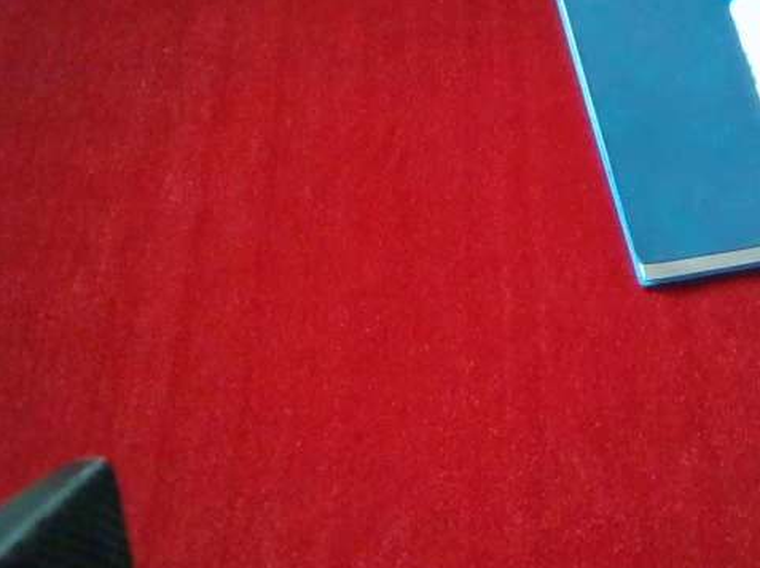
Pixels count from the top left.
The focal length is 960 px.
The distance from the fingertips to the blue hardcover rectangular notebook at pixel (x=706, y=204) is 28.4 centimetres.
